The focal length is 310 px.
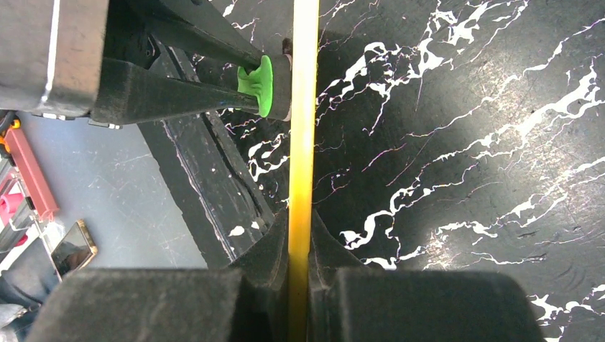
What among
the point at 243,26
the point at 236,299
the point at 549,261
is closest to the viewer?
the point at 236,299

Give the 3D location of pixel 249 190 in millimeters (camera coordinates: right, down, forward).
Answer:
(-69, 26, 409)

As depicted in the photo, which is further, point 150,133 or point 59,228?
point 59,228

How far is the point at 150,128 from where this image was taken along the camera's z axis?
47.9 centimetres

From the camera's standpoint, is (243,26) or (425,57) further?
(243,26)

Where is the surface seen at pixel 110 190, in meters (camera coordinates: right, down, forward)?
(-0.344, 0.035, 0.554)

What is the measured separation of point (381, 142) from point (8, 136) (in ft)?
2.64

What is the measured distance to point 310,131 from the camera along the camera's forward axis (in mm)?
83

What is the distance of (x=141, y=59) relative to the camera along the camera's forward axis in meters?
0.15

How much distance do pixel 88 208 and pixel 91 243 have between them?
0.228ft

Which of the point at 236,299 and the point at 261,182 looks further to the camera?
the point at 261,182

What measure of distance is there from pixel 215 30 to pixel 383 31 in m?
0.20

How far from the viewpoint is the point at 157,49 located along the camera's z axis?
0.45 m

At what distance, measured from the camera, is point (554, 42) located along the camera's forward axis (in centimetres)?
24.3

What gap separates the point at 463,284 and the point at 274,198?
36.2 cm

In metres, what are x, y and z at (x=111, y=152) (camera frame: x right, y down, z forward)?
(-0.330, -0.032, 0.536)

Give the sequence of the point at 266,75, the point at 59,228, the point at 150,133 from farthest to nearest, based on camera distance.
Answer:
1. the point at 59,228
2. the point at 150,133
3. the point at 266,75

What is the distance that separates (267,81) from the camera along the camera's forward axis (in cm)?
17.9

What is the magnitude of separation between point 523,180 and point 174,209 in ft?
1.46

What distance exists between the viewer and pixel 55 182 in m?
0.64

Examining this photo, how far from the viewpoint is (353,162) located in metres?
0.34

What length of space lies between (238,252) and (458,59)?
0.35m

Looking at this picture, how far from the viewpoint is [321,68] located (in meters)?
0.34
